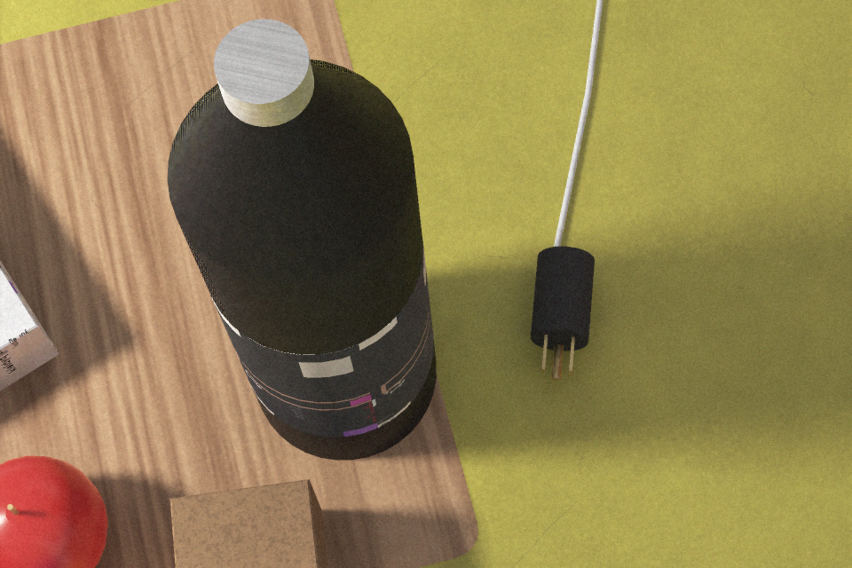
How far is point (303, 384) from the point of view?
0.700m

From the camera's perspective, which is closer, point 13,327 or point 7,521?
point 7,521

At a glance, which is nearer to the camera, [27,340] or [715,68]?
[27,340]

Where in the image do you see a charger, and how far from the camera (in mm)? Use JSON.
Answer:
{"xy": [562, 303], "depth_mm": 798}

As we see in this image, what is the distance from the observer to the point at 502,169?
33.81 inches

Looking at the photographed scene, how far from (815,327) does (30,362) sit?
0.378 meters

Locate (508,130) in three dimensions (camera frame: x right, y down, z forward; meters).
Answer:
(0.042, -0.078, 0.867)

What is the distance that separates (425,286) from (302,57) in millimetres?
188

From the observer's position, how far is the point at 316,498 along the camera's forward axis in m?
0.775

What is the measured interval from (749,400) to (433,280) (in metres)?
0.163

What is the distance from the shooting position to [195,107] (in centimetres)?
60.3

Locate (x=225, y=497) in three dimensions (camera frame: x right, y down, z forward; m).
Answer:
(-0.087, 0.093, 0.745)

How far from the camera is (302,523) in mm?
739

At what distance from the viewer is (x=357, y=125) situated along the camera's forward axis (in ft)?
1.885

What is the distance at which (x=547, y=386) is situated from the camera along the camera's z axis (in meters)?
0.816

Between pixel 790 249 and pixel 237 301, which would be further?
pixel 790 249

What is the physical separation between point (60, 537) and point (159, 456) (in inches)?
3.17

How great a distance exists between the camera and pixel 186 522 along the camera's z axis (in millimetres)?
741
